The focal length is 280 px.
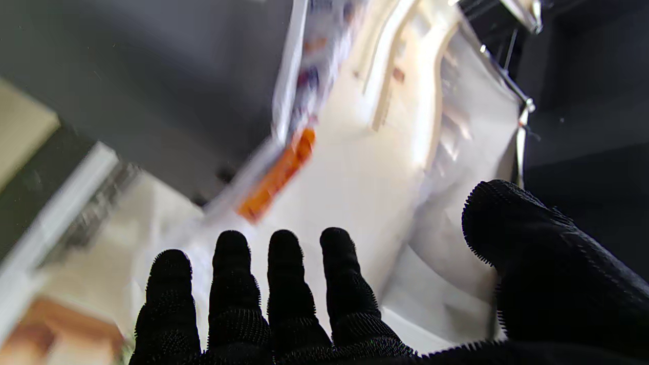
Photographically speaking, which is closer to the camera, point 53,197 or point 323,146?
point 53,197

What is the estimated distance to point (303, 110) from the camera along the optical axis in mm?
173

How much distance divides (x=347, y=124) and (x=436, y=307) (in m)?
0.52

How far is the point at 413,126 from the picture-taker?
0.78m

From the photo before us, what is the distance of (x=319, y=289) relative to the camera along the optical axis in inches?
21.51

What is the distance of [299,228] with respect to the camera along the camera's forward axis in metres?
0.56

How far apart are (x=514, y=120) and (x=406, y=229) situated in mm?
873

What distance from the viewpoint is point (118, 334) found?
0.40m

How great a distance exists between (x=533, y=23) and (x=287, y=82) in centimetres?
180.0

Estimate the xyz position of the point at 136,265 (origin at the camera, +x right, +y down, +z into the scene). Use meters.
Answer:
(-0.295, 0.131, 0.426)

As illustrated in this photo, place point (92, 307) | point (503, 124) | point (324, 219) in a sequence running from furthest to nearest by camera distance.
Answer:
1. point (503, 124)
2. point (324, 219)
3. point (92, 307)

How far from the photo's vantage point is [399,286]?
27.04 inches

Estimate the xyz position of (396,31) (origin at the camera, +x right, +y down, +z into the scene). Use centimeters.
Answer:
(22.6, -47.6, 89.0)

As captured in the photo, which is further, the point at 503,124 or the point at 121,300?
the point at 503,124

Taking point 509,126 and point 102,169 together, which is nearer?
point 102,169

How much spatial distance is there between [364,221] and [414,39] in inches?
26.56

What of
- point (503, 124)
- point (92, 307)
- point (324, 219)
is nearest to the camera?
point (92, 307)

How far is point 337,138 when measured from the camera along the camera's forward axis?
660 mm

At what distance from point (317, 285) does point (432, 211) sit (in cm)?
36.6

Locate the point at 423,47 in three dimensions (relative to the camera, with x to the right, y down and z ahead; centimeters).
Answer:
(32.7, -44.8, 94.1)

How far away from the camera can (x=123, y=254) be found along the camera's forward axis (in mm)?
424

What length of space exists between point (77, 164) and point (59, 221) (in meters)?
0.09

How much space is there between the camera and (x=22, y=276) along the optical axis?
37.0 cm
